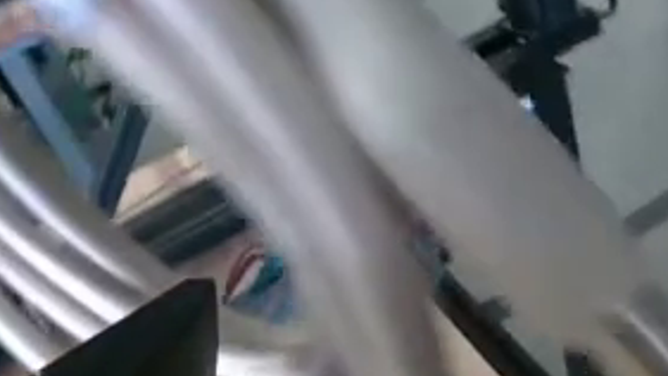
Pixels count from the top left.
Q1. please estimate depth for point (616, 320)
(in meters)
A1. 0.08

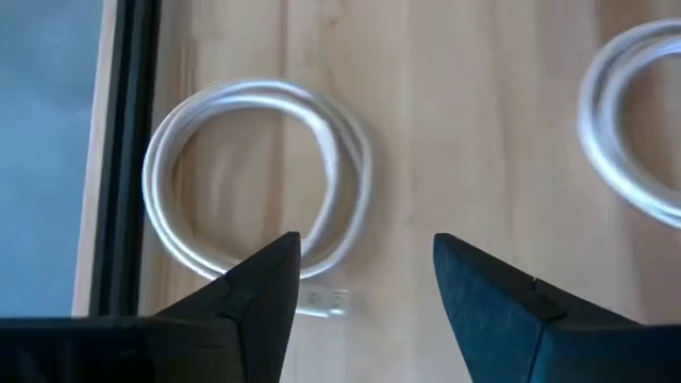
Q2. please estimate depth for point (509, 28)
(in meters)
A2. 0.25

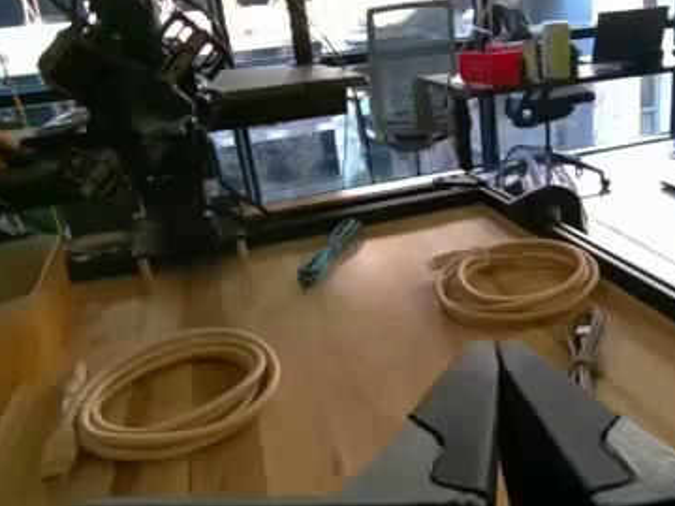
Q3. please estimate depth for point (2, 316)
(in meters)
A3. 0.52

